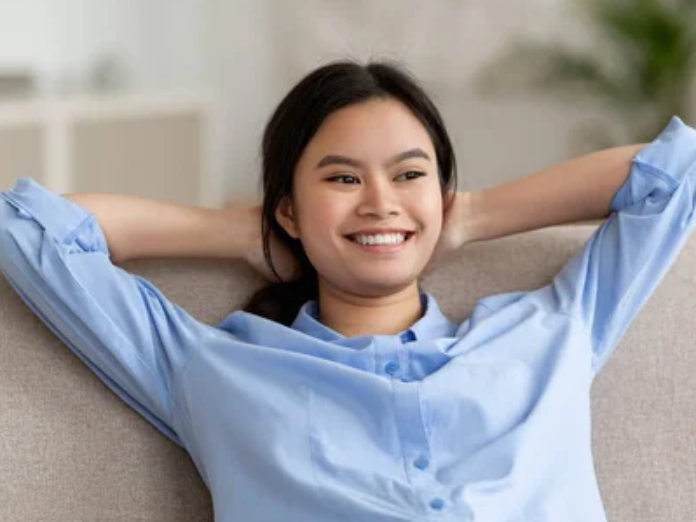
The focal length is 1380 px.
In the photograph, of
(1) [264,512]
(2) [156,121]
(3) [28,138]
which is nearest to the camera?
(1) [264,512]

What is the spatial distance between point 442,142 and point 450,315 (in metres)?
0.22

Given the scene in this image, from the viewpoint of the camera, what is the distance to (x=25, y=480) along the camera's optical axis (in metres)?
1.63

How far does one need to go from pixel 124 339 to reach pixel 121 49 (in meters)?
3.56

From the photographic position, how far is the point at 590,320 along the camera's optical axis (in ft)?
5.40

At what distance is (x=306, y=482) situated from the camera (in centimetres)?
148

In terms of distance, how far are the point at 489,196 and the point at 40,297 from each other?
0.58 metres

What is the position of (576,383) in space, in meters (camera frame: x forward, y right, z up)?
(1.57, 0.26, -0.14)

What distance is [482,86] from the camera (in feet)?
17.3

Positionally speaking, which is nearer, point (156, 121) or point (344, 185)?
point (344, 185)

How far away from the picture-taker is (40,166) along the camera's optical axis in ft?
13.2

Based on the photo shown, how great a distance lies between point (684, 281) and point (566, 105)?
3.50 meters

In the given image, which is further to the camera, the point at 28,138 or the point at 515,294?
the point at 28,138

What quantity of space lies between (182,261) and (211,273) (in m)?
0.04

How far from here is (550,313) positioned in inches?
65.0

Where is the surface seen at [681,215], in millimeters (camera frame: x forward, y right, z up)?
(1671, 405, 55)

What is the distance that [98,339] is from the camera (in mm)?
1616

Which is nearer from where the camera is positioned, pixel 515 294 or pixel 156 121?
pixel 515 294

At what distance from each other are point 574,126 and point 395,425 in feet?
12.4

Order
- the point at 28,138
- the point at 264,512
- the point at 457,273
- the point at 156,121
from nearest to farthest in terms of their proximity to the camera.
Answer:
the point at 264,512 → the point at 457,273 → the point at 28,138 → the point at 156,121

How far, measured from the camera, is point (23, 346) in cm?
169

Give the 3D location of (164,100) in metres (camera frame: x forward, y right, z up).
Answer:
(4.73, -0.62, 0.54)

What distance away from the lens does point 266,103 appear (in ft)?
18.7
